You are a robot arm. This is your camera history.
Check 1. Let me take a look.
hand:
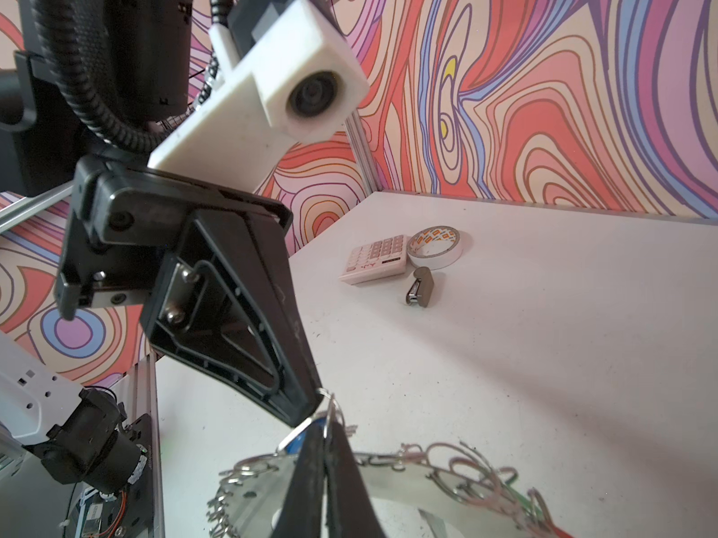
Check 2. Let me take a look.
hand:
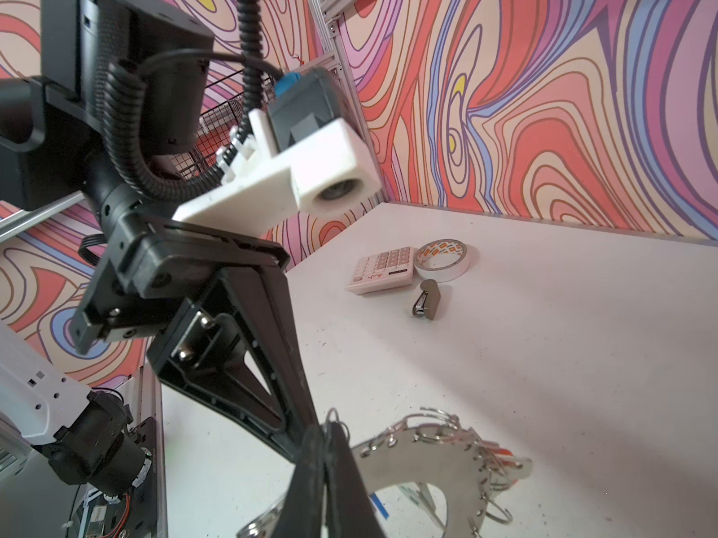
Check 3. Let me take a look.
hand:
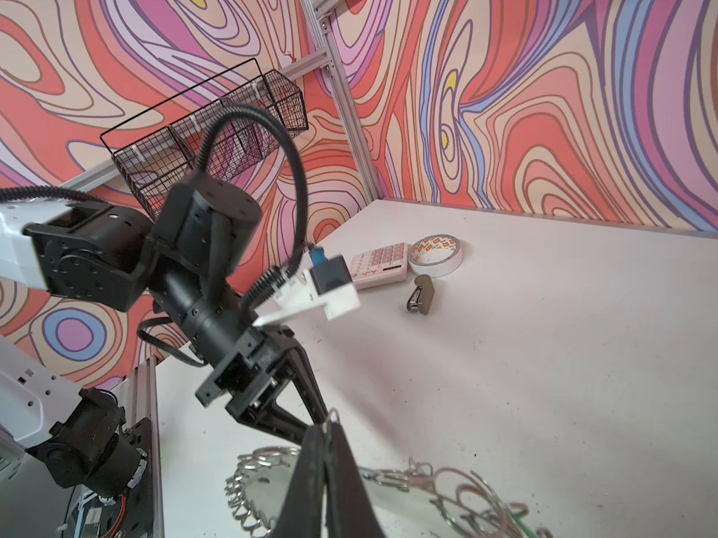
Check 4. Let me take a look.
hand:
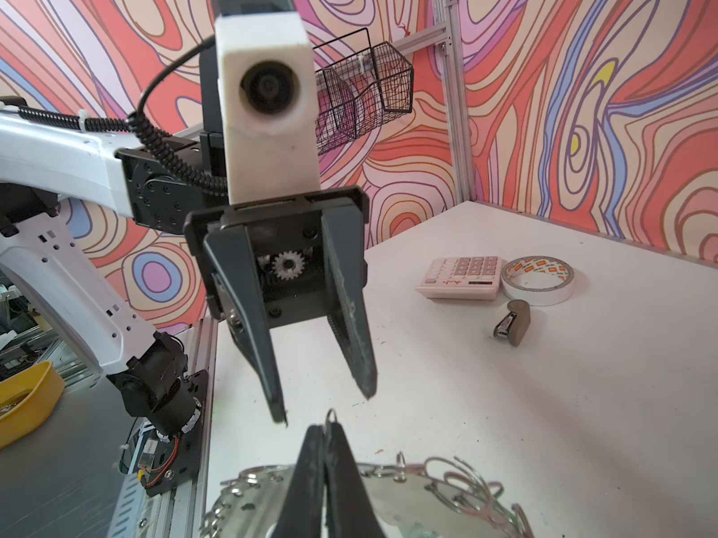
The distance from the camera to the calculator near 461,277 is 53.2 cm.
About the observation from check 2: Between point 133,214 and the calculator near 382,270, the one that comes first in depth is point 133,214.
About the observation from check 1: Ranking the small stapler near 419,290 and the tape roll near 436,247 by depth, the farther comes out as the tape roll.
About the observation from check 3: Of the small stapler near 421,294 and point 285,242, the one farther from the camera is point 285,242.
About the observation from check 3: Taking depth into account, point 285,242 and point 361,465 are 58.0 cm apart.
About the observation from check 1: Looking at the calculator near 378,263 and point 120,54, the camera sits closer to point 120,54.
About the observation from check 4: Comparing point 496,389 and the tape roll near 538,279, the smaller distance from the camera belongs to point 496,389.
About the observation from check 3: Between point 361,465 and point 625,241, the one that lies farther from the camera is point 625,241.
